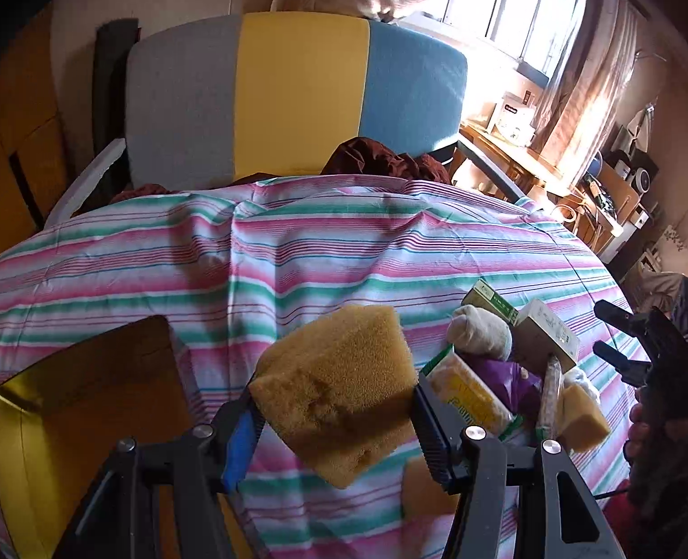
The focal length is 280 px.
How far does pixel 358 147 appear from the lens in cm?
57.7

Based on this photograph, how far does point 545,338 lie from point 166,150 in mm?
999

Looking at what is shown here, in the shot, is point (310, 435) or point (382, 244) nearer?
point (310, 435)

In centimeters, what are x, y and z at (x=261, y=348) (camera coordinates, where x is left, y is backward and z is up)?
(7.0, -22.4, -5.8)

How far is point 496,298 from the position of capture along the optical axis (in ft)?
0.988

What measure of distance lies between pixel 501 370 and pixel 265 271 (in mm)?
268

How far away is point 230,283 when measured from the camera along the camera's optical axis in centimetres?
25.0

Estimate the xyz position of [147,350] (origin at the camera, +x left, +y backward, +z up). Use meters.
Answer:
(0.162, -0.180, -0.055)

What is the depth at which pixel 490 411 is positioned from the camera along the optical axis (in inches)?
7.96

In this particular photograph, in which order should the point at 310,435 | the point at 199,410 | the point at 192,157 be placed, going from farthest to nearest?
the point at 192,157
the point at 199,410
the point at 310,435

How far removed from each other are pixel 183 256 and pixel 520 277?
1.610 feet

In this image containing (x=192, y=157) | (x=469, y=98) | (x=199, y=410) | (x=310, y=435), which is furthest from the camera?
(x=469, y=98)

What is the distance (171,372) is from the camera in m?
0.166

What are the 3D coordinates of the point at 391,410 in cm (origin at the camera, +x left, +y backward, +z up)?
(-1.9, -9.6, -5.0)

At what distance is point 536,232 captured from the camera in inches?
20.22

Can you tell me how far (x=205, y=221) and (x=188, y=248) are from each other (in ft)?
0.141

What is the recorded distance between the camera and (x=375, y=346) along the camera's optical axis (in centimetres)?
9.9

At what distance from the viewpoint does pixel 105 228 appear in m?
0.296

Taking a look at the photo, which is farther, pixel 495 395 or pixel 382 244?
pixel 382 244

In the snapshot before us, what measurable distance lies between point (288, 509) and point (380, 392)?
0.490ft

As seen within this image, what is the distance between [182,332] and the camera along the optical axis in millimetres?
231

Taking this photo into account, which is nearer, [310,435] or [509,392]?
[310,435]

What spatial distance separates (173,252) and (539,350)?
0.462m
